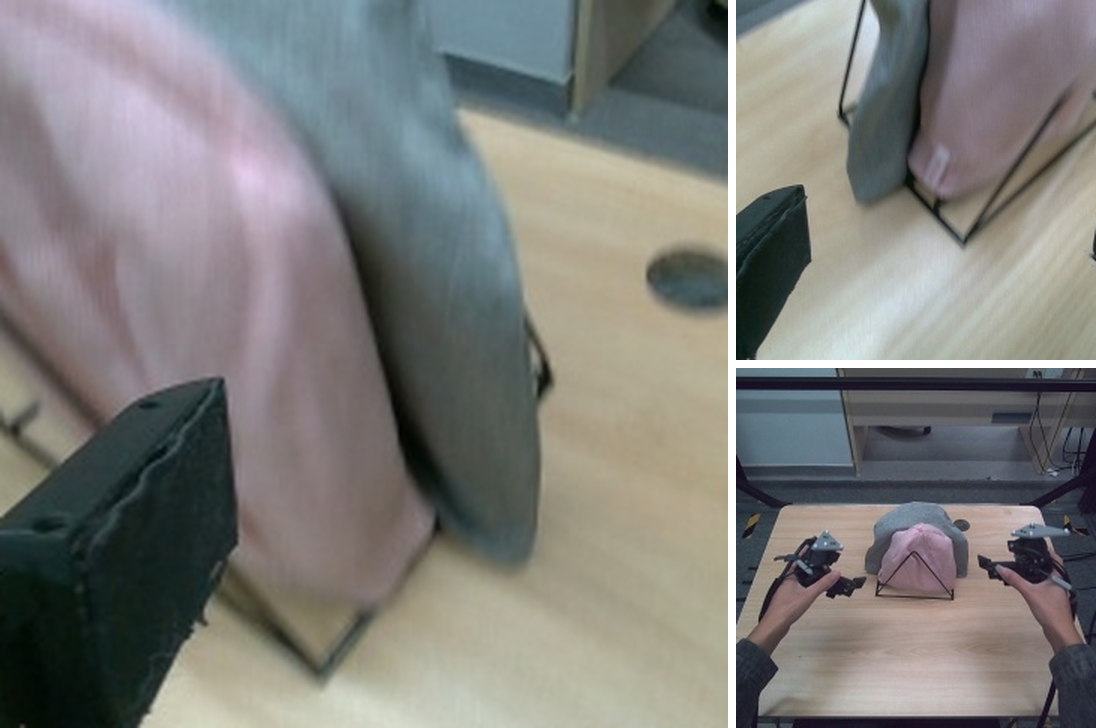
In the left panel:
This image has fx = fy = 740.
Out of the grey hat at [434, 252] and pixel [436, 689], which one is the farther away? Pixel [436, 689].
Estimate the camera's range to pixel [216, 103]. 171 mm.
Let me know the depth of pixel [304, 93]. 182 mm.
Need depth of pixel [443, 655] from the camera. 256 mm.
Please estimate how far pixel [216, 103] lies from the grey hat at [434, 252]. 63 mm.
